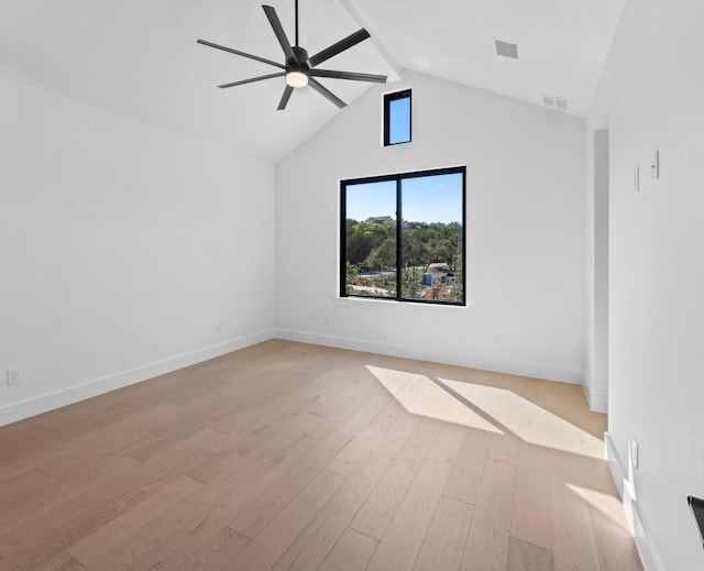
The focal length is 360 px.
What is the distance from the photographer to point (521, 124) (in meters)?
3.87

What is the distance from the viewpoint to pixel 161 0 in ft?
8.87

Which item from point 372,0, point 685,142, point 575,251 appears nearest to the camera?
point 685,142

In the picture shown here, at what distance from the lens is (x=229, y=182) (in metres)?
4.87

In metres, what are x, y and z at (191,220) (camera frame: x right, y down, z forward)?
(-1.94, -0.79, 4.39)

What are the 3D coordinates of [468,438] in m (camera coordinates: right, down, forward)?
(0.86, 1.13, 2.67)

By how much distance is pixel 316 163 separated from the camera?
525cm

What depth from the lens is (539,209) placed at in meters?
3.83

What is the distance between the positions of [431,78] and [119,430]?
4781 millimetres

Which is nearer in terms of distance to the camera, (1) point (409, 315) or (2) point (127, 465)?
(2) point (127, 465)

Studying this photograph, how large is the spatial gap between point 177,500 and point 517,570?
1735mm

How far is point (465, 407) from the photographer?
3.19 meters

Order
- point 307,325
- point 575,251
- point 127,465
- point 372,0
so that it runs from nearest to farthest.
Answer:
point 127,465 → point 372,0 → point 575,251 → point 307,325

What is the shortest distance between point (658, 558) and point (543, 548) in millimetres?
428

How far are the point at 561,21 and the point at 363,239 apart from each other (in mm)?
3254

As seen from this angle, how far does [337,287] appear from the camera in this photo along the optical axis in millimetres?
5180

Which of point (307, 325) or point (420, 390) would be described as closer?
point (420, 390)

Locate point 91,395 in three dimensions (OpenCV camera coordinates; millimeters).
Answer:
(-2464, 1042, 3432)

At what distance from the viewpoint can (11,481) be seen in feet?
7.18

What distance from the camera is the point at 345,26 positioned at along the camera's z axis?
3508 millimetres

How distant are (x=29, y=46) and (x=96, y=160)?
0.96m

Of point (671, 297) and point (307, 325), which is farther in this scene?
point (307, 325)

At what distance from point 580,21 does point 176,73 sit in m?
3.27
